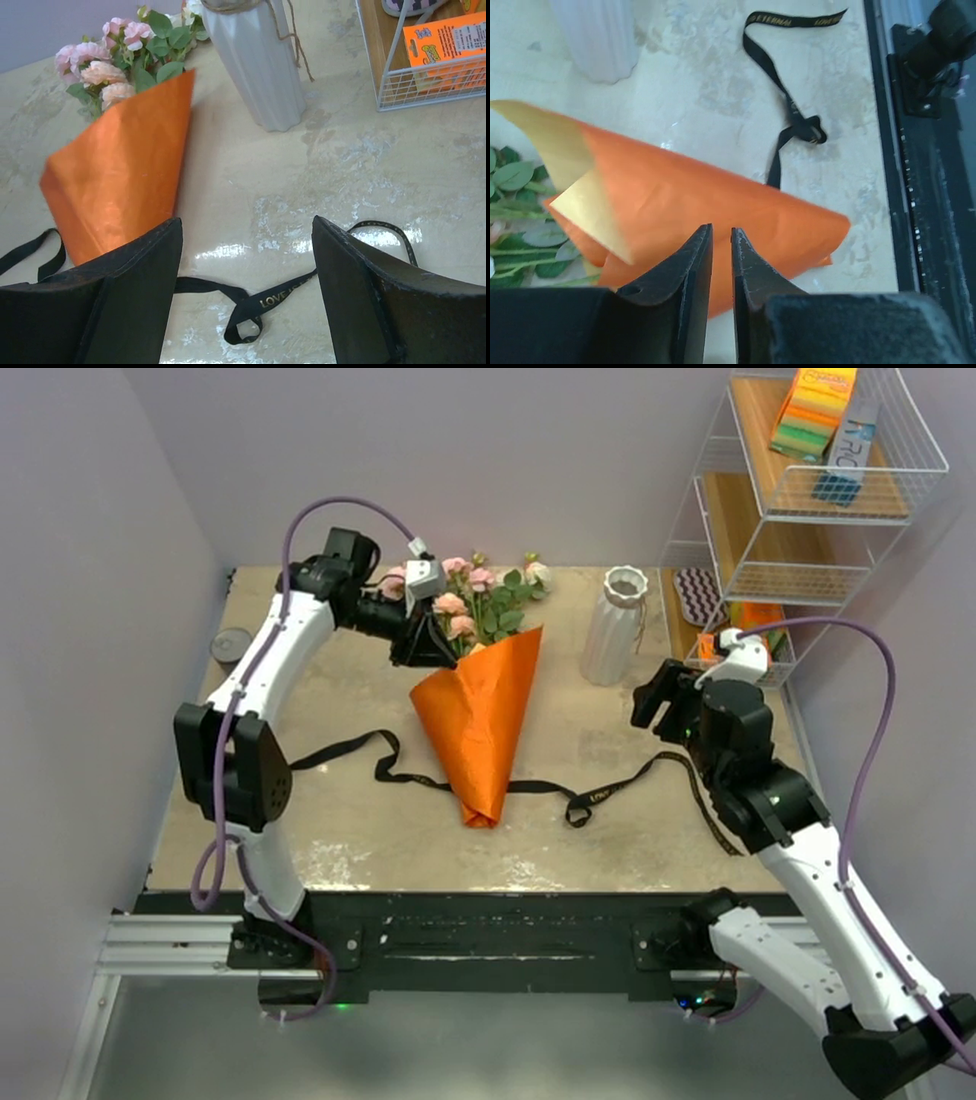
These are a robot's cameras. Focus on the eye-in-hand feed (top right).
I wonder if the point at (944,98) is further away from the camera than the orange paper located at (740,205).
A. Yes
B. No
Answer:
A.
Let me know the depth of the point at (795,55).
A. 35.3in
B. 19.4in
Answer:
B.
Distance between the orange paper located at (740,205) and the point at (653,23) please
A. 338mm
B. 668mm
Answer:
A.
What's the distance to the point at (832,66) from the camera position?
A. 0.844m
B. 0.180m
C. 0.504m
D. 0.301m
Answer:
C.
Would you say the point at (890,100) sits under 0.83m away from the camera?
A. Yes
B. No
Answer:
A.
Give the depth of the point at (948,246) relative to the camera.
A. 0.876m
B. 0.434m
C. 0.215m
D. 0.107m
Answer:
B.
